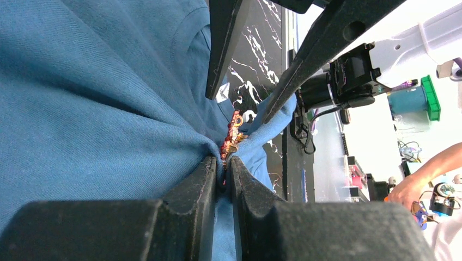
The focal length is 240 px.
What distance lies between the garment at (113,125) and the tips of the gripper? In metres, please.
0.067 m
